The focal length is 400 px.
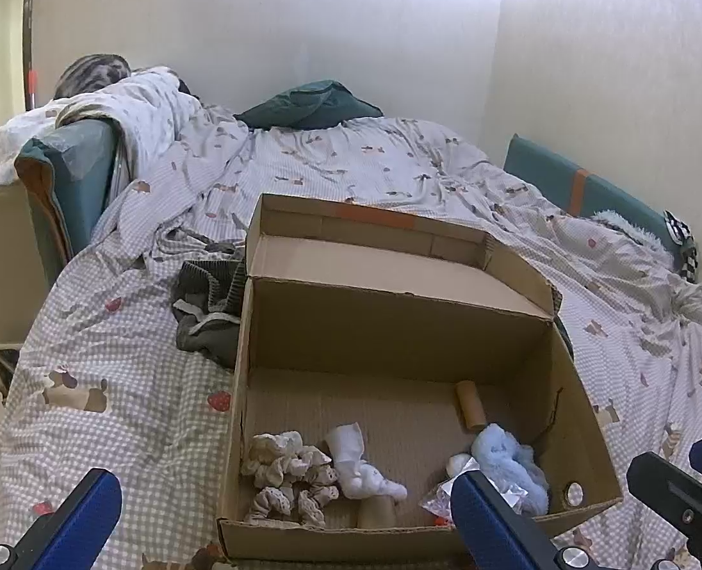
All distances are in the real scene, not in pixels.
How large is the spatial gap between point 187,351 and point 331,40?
5.196 ft

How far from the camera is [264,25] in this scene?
4.521ft

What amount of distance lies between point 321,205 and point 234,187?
1.560ft

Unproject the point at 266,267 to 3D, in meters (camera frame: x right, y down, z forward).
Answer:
(-0.069, -0.015, 0.320)

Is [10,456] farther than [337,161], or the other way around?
[337,161]

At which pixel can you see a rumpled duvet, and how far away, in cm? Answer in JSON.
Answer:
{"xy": [175, 113], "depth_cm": 102.3}

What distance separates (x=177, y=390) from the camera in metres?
0.336

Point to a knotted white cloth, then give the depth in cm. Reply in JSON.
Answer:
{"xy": [361, 465], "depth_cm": 27.5}

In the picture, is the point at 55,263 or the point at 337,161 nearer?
the point at 55,263

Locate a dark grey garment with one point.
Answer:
[207,311]

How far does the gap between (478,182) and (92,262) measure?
47.44 inches

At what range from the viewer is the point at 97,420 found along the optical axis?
11.21 inches

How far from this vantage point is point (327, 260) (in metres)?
0.372

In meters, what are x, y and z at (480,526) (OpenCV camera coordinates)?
(0.036, 0.059, 0.084)

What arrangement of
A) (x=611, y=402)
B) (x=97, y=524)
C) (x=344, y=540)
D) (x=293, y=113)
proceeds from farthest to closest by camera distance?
(x=293, y=113) > (x=611, y=402) > (x=344, y=540) > (x=97, y=524)

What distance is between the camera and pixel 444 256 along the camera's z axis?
0.505m

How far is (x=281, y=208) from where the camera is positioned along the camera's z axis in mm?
456

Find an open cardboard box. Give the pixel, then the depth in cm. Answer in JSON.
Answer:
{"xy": [393, 330], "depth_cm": 33.7}

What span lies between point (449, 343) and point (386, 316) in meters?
0.073

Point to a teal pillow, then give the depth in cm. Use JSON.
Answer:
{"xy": [310, 106], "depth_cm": 140.6}

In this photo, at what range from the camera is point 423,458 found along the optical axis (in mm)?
317

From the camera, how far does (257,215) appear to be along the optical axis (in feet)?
1.333
